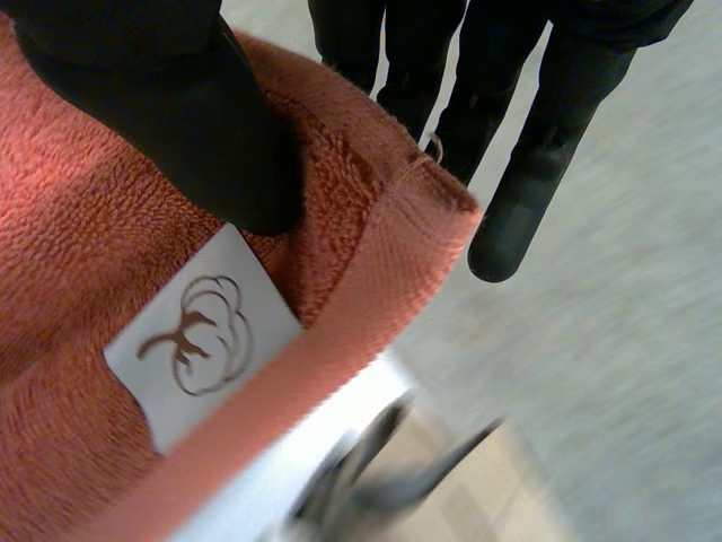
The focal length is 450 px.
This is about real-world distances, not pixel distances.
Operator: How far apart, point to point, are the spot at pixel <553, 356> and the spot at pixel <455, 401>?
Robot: About 15.0 cm
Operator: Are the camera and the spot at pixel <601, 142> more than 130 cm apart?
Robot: No
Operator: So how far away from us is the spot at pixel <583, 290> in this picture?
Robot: About 54.5 cm
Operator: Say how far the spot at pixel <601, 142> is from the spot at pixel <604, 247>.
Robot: About 12.2 cm
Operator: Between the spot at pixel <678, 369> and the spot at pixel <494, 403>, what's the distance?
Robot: About 22.3 cm
